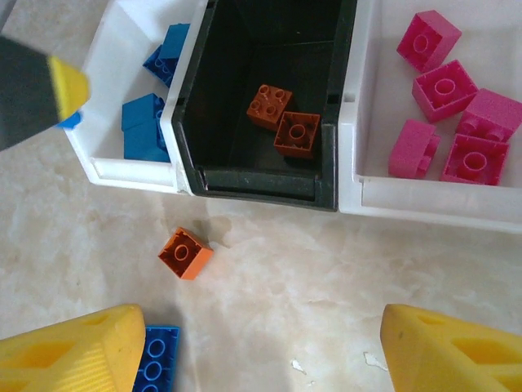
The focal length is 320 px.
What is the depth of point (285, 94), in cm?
27.4
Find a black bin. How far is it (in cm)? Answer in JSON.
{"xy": [283, 44], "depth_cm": 31.5}
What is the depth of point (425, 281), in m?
0.217
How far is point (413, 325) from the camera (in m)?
0.076
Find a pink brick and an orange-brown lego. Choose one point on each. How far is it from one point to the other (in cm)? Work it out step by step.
Pink brick: pixel (430, 38), depth ≈ 23.5 cm
Orange-brown lego: pixel (185, 253), depth ≈ 27.2 cm
Difference in the image plane ≈ 25.1 cm
Depth difference = 27.2 - 23.5 = 3.7 cm
Distance = √(difference in the image plane² + depth difference²) = √(25.1² + 3.7²) = 25.4 cm
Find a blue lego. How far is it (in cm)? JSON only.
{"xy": [157, 371], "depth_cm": 24.5}
